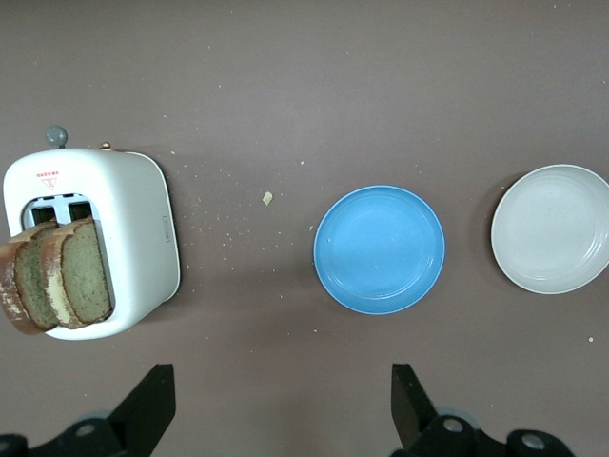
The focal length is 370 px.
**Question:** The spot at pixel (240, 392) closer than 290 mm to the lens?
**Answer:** No.

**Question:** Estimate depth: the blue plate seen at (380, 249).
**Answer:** About 572 mm.

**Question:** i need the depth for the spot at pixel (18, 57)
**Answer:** About 534 mm.

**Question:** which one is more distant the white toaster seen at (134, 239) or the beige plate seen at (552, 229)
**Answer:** The beige plate.

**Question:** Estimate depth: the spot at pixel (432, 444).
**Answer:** About 96 mm.

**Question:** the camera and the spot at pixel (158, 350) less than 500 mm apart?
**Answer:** No.

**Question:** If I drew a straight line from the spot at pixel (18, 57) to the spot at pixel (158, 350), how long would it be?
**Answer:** About 486 mm.

